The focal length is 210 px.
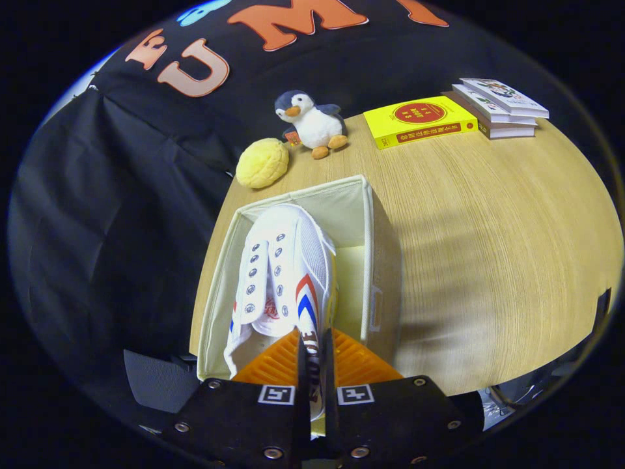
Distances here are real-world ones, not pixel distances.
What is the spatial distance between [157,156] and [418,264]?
1.12 m

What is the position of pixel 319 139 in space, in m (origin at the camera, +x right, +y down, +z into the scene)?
(0.016, -0.275, 0.492)

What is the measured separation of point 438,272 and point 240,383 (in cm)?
28.5

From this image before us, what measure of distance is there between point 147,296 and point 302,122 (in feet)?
3.23

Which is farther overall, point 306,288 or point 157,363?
point 157,363

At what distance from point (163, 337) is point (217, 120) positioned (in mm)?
1163

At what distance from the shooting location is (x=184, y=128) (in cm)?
76.2

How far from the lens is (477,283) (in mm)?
218

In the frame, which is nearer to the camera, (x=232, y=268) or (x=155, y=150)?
(x=232, y=268)

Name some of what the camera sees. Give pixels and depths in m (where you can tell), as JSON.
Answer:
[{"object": "yellow book", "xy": [418, 122], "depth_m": 0.374}, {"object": "open storage box", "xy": [377, 260], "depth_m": 0.164}, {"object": "pale wood-grain tabletop", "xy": [511, 248]}, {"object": "yellow round plush", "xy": [262, 163], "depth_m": 0.519}, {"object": "penguin toy", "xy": [311, 123], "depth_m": 0.467}]

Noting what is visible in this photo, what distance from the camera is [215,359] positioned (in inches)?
7.20

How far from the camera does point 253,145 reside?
53.6 cm

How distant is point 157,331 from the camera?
2.280 feet

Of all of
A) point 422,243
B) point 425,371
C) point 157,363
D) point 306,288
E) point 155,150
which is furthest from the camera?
point 155,150

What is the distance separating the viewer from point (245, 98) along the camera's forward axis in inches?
24.96

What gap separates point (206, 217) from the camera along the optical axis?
0.97 m

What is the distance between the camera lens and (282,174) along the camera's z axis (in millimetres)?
575

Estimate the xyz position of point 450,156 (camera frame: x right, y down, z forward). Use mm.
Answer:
(274, -183, 338)
